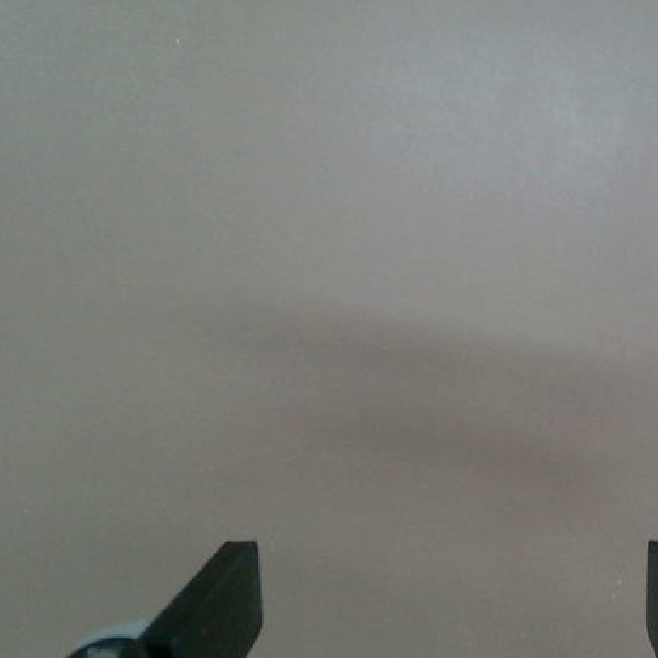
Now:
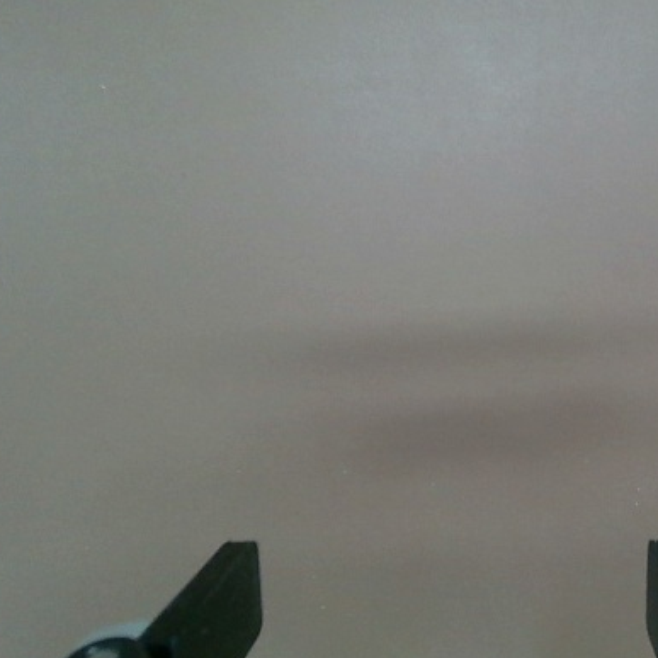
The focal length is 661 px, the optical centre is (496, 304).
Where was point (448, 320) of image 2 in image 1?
[469, 362]
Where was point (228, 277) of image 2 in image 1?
[254, 264]
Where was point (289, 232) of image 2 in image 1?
[330, 233]
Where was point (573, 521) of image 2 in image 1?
[545, 598]
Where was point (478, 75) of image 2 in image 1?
[564, 123]
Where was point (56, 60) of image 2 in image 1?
out of view
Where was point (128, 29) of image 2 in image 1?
out of view
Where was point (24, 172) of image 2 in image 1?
[71, 104]
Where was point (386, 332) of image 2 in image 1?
[403, 359]
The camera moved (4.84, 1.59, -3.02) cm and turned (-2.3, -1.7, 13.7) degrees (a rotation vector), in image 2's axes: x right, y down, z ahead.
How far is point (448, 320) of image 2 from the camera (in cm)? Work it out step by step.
Match in image 1: (469, 362)
Lens distortion: small
Corrected for the turn = (469, 362) rotated by (2.3, 1.7, -13.7) degrees = (500, 338)
Disparity in x = 500 − 448 = 52 px
Pixels from centre = 500 − 496 = 4 px
Depth = (focal length × move right − pixels from centre × move ahead) / disparity = (661 × 4.84 − 4 × (-3.02)) / 52 = (3199.24 − (-12.08)) / 52 = 3211.32 / 52 = 61.8 cm
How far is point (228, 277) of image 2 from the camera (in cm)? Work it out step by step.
Match in image 1: (254, 264)
Lens distortion: small
Corrected for the turn = (254, 264) rotated by (2.3, 1.7, -13.7) degrees = (270, 294)
Disparity in x = 270 − 228 = 42 px
Pixels from centre = 270 − 496 = -226 px
Depth = (focal length × move right − pixels from centre × move ahead) / disparity = (661 × 4.84 − (-226) × (-3.02)) / 42 = (3199.24 − 682.52) / 42 = 2516.72 / 42 = 59.9 cm
